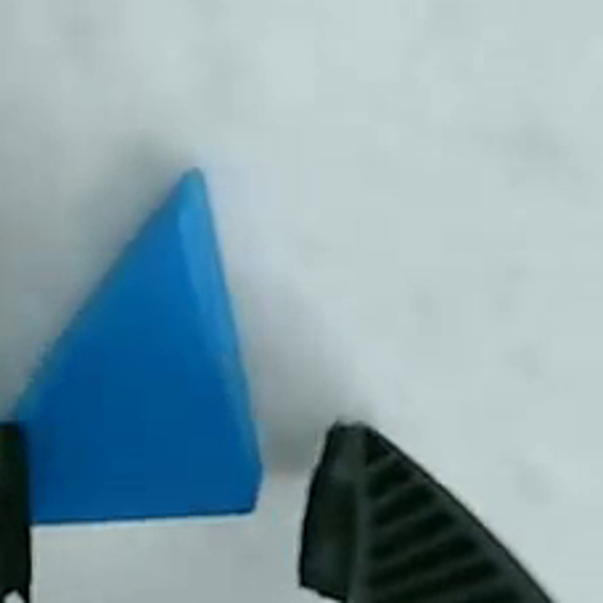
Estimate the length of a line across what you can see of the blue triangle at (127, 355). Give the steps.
Actual span ≈ 2.0 cm
Endpoints: (38, 368), (240, 339)
Span in pixels = √((240 − 38)² + (368 − 339)²) = 204 px
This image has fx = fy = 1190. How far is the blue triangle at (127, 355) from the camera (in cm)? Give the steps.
Depth = focal length × actual span ÷ span in pixels = 1190 × 2.0 ÷ 204 = 11.7 cm
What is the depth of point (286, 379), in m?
0.114
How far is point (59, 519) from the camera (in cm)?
12.2
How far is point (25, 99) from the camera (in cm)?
10.2
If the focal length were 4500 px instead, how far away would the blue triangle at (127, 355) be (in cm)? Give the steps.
Depth = focal length × actual span ÷ span in pixels = 4500 × 2.0 ÷ 204 = 44.1 cm
